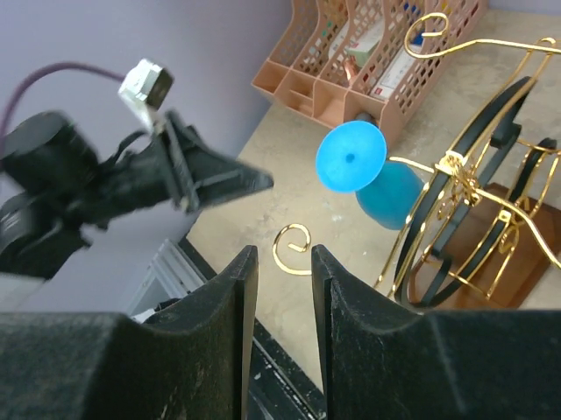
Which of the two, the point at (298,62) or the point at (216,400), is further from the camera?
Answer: the point at (298,62)
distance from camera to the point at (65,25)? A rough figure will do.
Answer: 535mm
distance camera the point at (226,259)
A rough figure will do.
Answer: 757mm
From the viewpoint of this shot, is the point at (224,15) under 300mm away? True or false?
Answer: false
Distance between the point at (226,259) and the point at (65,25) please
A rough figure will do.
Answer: 503mm
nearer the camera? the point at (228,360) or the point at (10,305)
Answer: the point at (228,360)
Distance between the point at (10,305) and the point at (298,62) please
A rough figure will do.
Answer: 624mm
